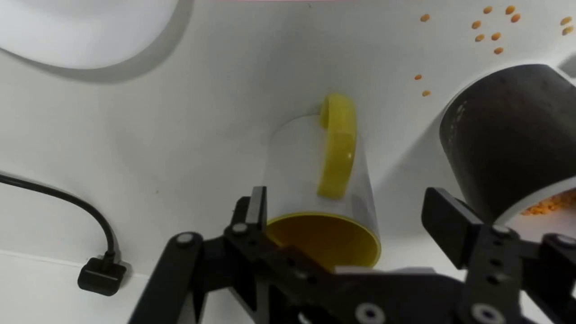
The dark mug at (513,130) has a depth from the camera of 16.6 cm.
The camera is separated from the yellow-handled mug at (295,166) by 20.0 cm.
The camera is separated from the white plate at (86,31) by 20.2 cm.
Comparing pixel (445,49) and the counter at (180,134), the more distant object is the counter at (180,134).
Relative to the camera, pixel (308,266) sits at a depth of 8.9 cm.
